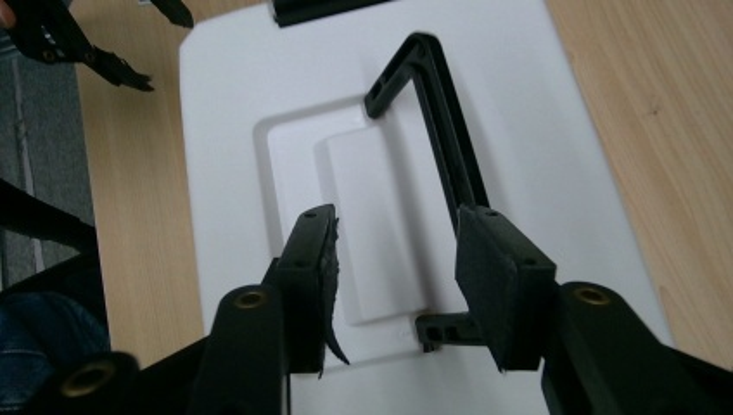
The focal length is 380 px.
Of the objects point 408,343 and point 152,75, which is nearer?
point 408,343

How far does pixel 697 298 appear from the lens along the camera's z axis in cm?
26.6

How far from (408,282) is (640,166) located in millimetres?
252

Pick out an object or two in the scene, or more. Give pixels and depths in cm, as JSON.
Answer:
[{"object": "handle", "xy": [445, 111], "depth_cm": 12.2}, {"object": "white lid", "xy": [535, 156], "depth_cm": 15.6}]

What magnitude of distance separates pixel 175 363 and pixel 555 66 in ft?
0.580

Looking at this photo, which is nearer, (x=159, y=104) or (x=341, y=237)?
(x=341, y=237)

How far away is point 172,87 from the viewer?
34.7 centimetres

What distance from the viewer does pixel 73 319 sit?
1.212 ft

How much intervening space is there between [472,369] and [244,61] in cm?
16.7

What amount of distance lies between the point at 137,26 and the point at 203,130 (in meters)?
0.283

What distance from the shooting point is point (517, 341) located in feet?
0.242

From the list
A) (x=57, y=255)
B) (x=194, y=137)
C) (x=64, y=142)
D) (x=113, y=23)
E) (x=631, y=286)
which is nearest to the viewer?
(x=631, y=286)

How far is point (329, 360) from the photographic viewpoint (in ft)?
0.476

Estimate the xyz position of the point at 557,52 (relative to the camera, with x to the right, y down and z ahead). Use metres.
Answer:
(0.085, -0.069, 0.165)

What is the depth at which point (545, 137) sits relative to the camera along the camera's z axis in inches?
6.19

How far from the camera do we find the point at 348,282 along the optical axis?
5.98 inches

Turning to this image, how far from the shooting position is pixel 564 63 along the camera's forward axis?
0.163 m

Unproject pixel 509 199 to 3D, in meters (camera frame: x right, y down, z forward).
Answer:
(0.059, -0.004, 0.153)
